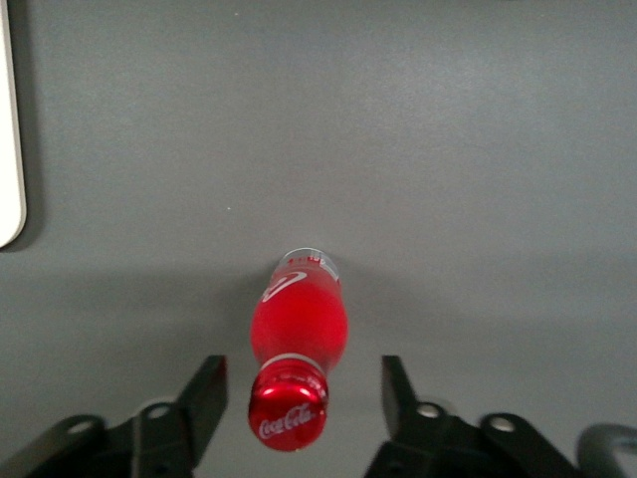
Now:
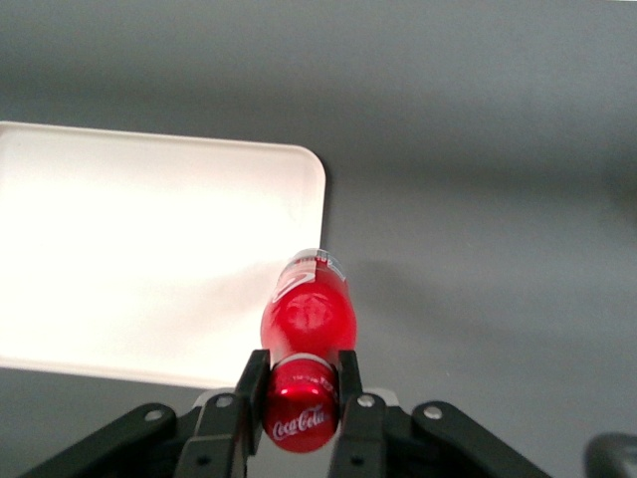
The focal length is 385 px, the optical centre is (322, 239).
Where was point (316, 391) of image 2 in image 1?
moved
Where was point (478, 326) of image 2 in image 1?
[260, 129]
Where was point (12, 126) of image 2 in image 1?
out of view
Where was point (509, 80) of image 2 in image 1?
out of view
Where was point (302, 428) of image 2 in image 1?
moved
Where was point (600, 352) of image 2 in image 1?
[436, 158]
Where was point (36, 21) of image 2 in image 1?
out of view
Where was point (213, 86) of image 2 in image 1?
out of view
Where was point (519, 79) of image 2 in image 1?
out of view
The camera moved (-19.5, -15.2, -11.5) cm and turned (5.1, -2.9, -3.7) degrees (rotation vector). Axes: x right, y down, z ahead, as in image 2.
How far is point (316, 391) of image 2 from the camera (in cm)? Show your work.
Match in image 1: it moved, so can't triangulate
Depth ≈ 12.4 cm
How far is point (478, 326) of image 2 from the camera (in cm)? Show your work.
Match in image 1: (260, 129)
Lens distortion: small
Corrected for the turn = (260, 129) rotated by (-5.1, 2.9, 3.7) degrees = (287, 163)
Parallax in x = 287 − 478 = -191 px
Pixels from centre = 287 − 322 = -35 px
Depth = (focal length × move right − pixels from centre × move ahead) / parallax = (385 × (-19.5) − (-35) × (-11.5)) / (-191) = (-7507.5 − 402.5) / (-191) = -7910 / (-191) = 41.4 cm
